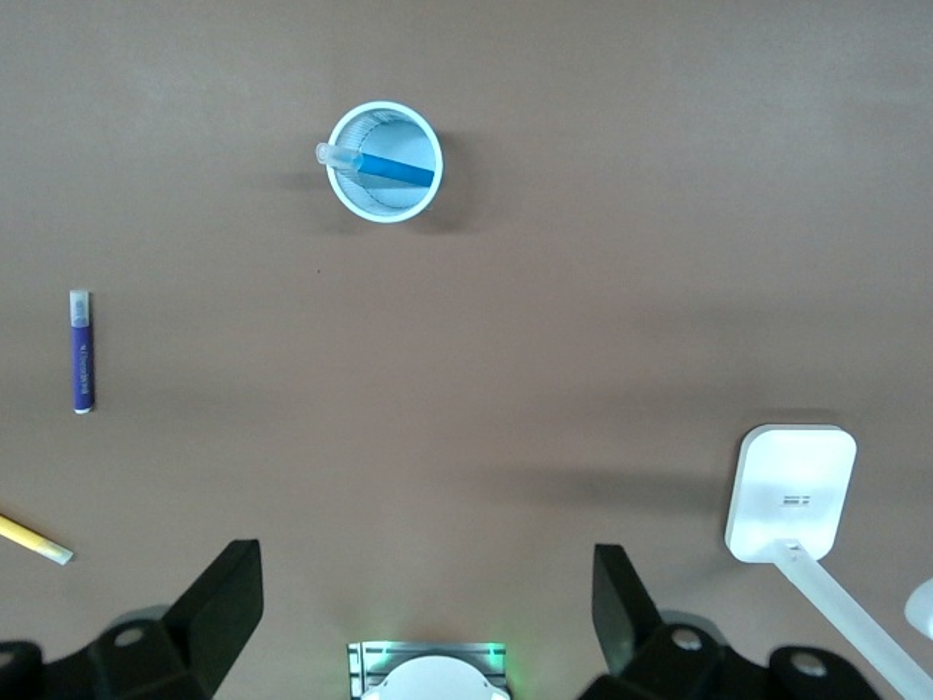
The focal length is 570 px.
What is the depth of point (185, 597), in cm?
12.0
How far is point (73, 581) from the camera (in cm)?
66.6
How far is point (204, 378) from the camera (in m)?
0.590
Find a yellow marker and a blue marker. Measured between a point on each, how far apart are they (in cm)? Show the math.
Yellow marker: pixel (37, 546), depth ≈ 63.9 cm
Blue marker: pixel (82, 349), depth ≈ 57.0 cm
Offset across the image ≈ 24.6 cm
Depth offset = 63.9 − 57.0 = 6.9 cm
Distance = √(offset across the image² + depth offset²) = √(24.6² + 6.9²) = 25.5 cm
